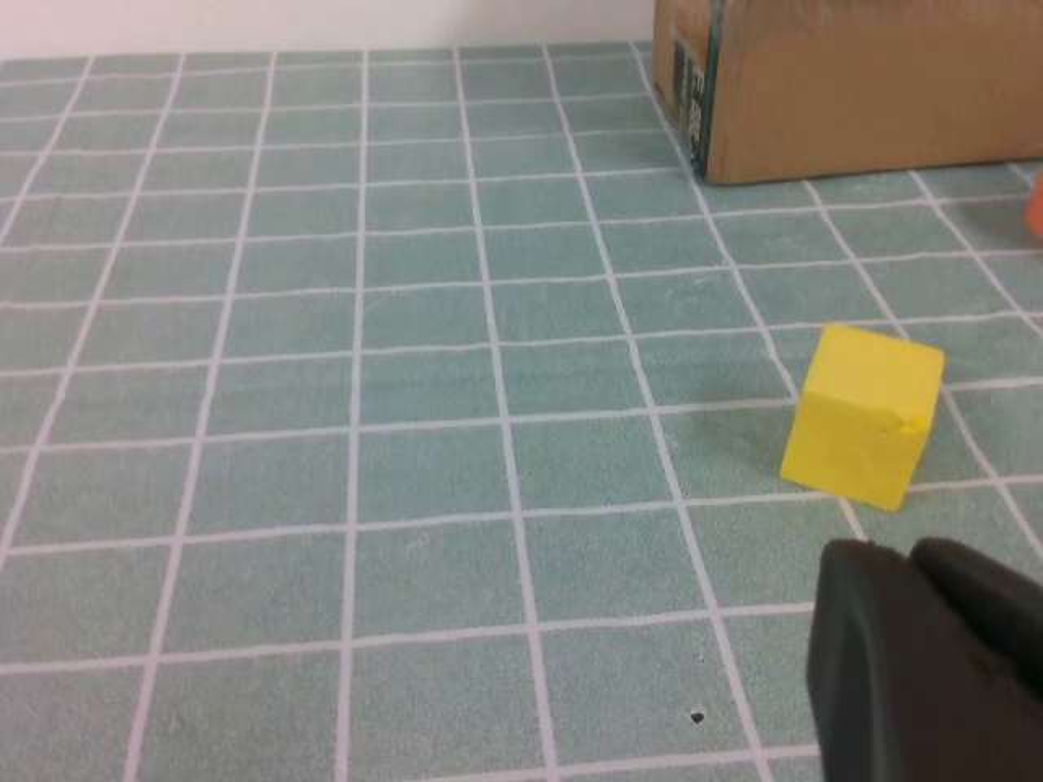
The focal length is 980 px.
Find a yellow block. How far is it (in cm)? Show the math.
Pixel: (864, 422)
Edges: (841, 495), (888, 337)
Size in the image = √((888 - 841)² + (495 - 337)²) = 165 px
Actual size ≈ 4.8 cm
Distance from the camera = focal length × actual size / size in the image = 980 × 4.8 / 165 = 28.5 cm
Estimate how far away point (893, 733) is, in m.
0.07
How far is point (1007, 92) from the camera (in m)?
0.42
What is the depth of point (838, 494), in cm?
29.3
